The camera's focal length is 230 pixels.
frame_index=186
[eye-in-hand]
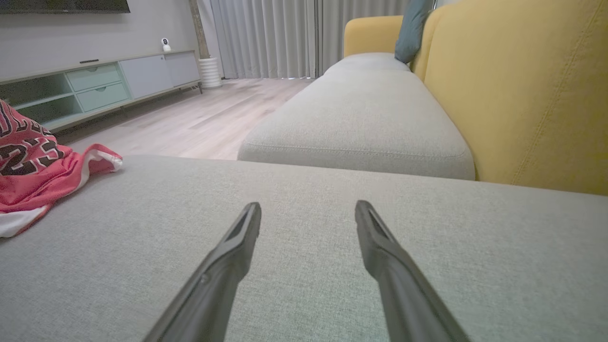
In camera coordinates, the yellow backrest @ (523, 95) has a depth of 38 cm.
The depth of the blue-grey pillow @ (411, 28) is 140 cm.
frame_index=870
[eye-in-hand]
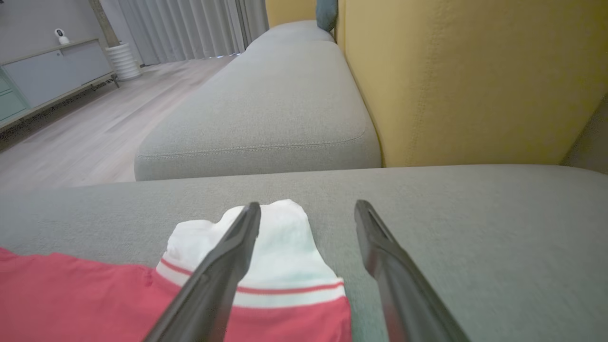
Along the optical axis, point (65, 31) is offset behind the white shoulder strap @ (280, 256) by 205 cm.
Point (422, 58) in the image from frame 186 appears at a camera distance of 134 cm.
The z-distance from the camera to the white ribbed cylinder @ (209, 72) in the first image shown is 307 cm.
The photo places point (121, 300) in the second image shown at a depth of 18 cm.
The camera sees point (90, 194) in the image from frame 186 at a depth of 34 cm.
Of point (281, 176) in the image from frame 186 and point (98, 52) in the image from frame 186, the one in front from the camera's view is point (281, 176) in the image from frame 186.
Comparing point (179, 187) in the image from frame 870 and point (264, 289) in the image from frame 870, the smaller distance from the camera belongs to point (264, 289) in the image from frame 870.
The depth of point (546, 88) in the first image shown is 34 cm.
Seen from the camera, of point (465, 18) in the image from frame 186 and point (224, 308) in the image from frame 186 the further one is point (465, 18) in the image from frame 186.
